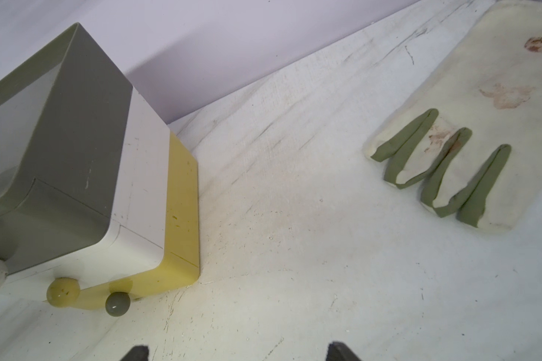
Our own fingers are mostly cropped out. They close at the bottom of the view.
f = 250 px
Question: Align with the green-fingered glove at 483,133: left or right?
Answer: right

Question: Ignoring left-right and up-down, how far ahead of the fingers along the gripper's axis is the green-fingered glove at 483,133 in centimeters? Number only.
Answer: 19.4

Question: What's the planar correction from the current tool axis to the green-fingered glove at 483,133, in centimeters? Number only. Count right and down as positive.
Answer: [24.4, -4.5]

